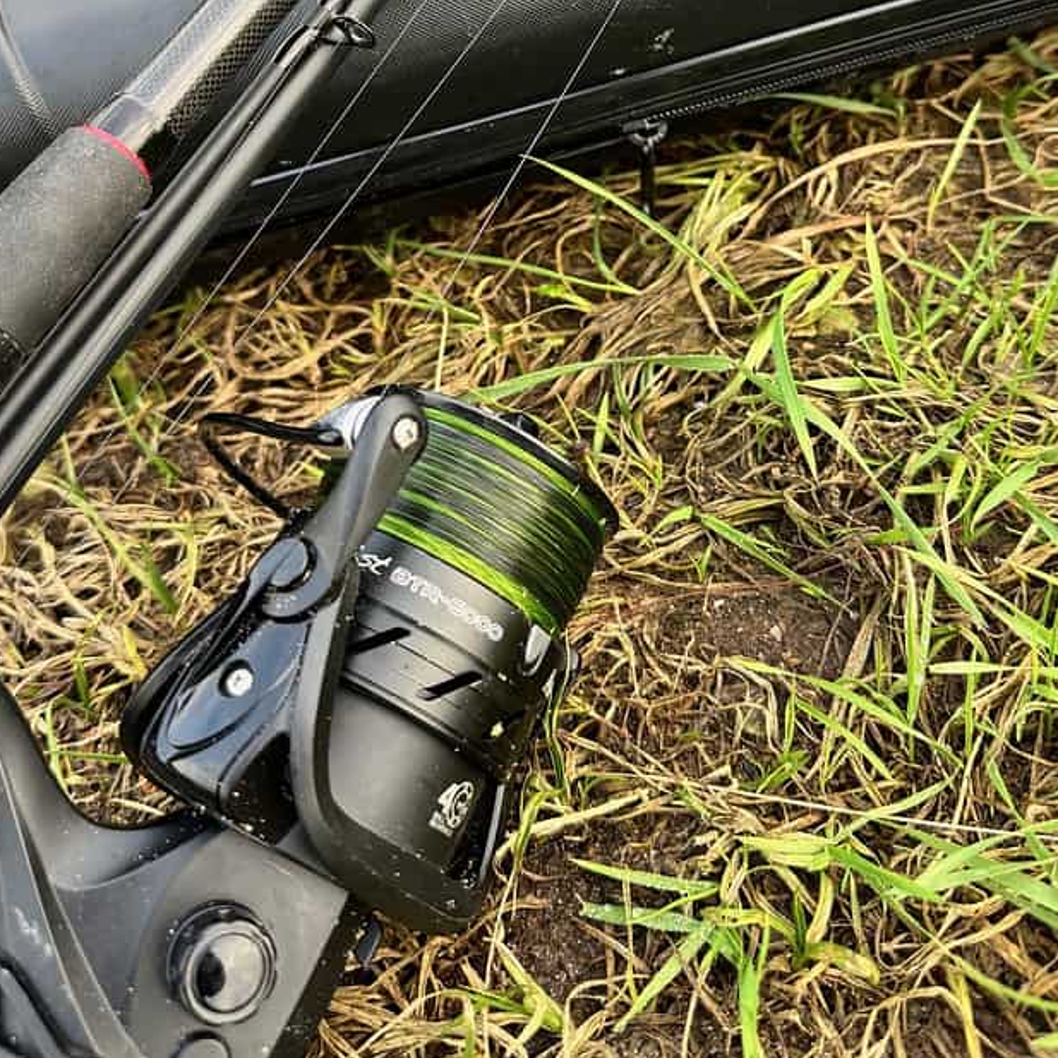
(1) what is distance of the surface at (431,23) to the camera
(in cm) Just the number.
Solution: 57.2
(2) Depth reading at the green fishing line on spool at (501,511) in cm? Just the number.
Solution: 49.6
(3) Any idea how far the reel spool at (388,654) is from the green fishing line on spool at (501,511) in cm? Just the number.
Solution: 4.1
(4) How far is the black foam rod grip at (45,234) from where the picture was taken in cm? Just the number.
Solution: 46.6
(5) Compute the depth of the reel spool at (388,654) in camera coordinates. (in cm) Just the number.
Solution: 47.8
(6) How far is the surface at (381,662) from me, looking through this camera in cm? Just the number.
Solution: 47.7
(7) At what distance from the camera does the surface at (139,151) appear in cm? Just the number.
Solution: 48.6
